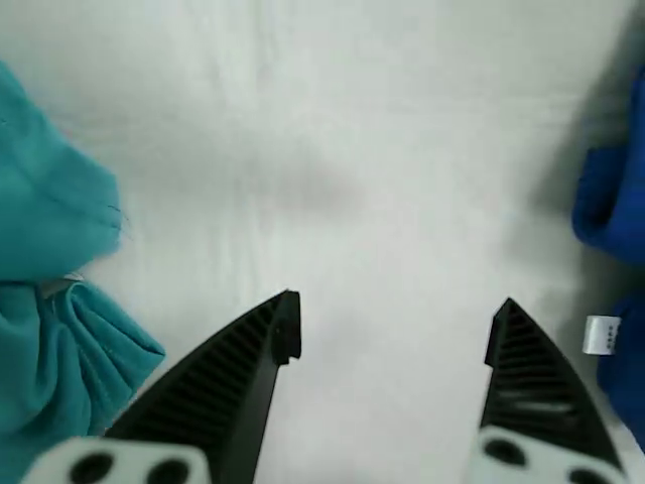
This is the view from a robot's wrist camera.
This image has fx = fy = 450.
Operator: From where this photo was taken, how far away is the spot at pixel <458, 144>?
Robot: Its depth is about 16.7 centimeters.
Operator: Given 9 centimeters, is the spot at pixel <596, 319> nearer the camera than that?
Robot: no
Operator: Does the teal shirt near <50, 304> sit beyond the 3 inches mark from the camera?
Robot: yes
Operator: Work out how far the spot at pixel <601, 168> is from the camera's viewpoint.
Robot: Maybe 15.9 centimeters.
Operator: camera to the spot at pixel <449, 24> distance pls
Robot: 15.7 centimeters, roughly.
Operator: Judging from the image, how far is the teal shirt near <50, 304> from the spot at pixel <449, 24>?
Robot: Best guess: 18.2 centimeters.
